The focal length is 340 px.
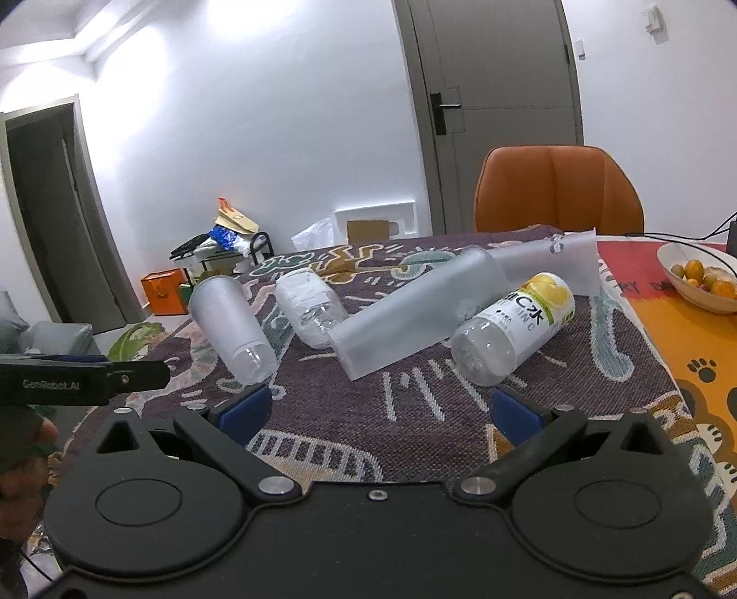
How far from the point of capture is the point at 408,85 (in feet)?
4.852

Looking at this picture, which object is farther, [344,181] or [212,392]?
[344,181]

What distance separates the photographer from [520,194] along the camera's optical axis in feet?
2.569

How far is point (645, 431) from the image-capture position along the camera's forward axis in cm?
6.5

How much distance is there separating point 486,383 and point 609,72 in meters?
1.492

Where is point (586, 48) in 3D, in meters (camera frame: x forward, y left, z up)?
(1.023, -0.972, 1.198)

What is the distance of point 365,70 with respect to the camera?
4.823 feet

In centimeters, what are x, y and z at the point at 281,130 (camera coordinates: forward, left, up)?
(170.3, 54.0, 98.8)

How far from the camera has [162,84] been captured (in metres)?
1.601

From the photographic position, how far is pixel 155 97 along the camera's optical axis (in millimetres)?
1653

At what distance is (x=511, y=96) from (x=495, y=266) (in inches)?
62.06

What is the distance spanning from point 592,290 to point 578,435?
34.9cm

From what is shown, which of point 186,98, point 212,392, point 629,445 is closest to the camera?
point 629,445

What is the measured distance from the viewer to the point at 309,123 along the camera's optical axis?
1664mm

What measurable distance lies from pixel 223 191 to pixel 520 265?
6.755ft

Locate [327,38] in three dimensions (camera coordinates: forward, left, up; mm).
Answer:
(1397, 264, 1421)

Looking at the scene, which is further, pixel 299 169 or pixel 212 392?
pixel 299 169

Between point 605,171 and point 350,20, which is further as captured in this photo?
point 350,20

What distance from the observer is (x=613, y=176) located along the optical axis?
2.258 feet

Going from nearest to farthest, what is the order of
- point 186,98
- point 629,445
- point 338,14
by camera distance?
point 629,445, point 338,14, point 186,98

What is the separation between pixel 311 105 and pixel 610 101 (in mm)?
1493

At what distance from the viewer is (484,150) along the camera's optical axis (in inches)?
62.18

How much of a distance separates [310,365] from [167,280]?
238.9 cm
